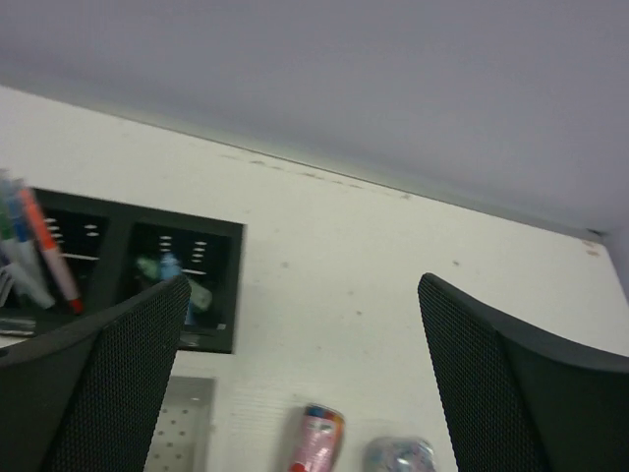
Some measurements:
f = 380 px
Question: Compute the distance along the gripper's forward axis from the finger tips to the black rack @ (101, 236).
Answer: 4.8 inches

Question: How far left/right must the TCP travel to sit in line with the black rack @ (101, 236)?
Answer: 6.4 inches left

